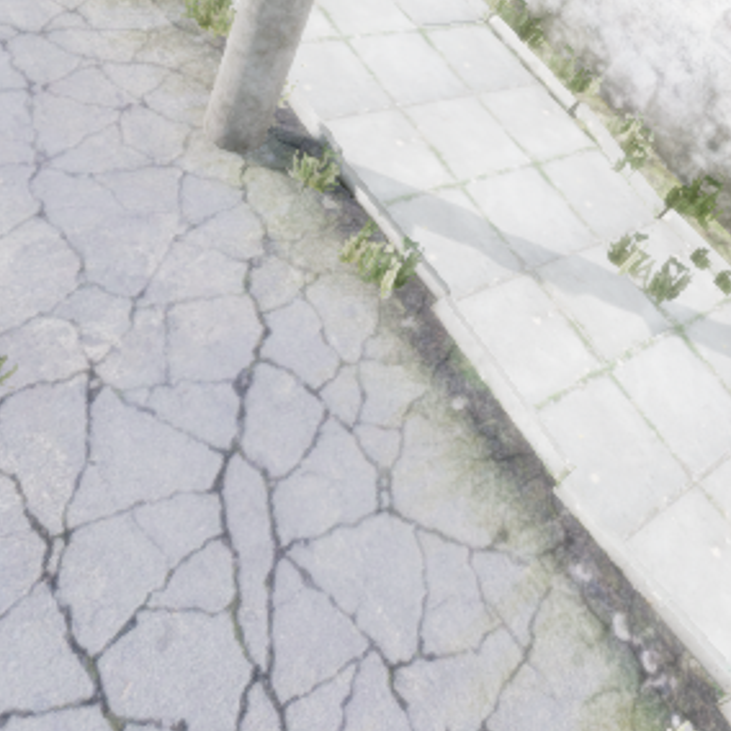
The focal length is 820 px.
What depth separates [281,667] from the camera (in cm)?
459

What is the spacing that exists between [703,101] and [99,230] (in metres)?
5.85

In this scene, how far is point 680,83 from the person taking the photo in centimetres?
780

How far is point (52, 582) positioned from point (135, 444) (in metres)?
0.80

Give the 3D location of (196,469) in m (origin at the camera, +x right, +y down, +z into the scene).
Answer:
(-0.92, 0.51, 4.95)

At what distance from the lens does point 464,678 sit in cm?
488

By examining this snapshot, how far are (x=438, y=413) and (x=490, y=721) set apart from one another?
1774 millimetres

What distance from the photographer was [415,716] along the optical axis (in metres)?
4.69

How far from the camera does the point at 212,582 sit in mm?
4679

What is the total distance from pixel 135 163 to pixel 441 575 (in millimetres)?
3478

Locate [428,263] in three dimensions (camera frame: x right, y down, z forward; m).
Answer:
(0.49, -0.81, 6.18)

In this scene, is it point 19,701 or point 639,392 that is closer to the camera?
point 19,701

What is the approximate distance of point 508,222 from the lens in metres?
6.97

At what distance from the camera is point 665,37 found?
25.4 ft

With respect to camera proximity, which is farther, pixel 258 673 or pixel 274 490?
pixel 274 490

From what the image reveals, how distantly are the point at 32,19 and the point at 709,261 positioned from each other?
6.23 meters

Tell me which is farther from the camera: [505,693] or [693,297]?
[693,297]

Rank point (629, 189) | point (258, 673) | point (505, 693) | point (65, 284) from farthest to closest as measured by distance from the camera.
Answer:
point (629, 189), point (65, 284), point (505, 693), point (258, 673)

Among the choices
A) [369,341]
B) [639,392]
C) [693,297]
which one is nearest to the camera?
[369,341]

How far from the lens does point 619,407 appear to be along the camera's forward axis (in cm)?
627

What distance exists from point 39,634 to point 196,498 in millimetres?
954

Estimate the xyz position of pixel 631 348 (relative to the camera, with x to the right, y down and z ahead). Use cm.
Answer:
(216, -18, 662)

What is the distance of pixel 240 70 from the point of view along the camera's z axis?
18.6 ft
